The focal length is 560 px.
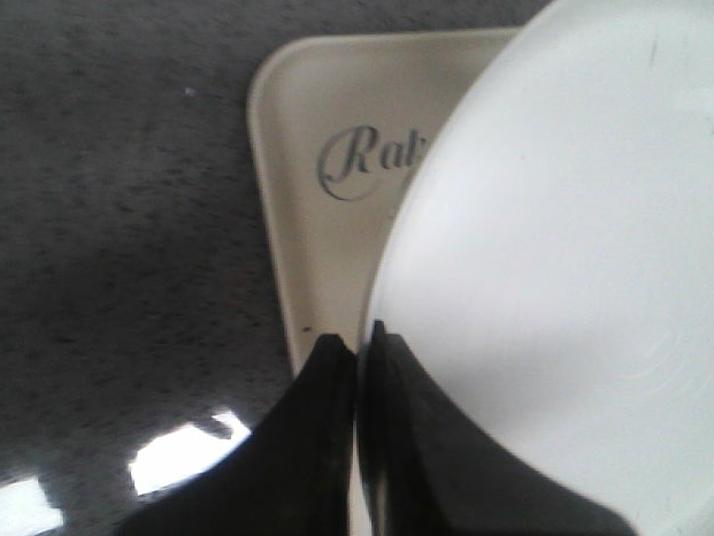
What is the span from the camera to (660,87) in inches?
5.49

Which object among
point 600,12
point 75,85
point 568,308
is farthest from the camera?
point 75,85

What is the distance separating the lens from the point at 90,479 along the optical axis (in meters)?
0.20

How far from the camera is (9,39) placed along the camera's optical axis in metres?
0.20

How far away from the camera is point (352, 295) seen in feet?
0.78

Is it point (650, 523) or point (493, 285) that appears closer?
point (493, 285)

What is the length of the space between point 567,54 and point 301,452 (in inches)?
4.01

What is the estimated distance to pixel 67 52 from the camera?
0.21 metres

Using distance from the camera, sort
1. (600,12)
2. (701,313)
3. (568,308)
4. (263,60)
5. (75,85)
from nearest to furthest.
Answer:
(600,12) → (568,308) → (701,313) → (75,85) → (263,60)

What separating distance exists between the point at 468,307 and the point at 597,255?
0.04m

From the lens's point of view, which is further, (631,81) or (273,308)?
(273,308)

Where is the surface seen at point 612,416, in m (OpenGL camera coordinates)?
(0.074, -0.043, -0.168)

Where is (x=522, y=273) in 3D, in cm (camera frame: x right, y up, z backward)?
(4.1, -0.1, -13.9)

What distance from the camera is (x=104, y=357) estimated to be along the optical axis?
0.673 ft

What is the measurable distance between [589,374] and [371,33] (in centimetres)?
17.6

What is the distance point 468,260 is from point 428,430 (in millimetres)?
60

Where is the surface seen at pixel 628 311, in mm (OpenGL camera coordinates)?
(75, -12, -158)

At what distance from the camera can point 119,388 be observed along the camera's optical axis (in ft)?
0.68

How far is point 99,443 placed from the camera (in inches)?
7.98

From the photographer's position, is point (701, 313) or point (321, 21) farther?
point (321, 21)

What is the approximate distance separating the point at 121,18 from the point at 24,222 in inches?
3.37

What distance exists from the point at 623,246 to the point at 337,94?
14.1 cm

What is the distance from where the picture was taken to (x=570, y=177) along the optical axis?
0.14 metres
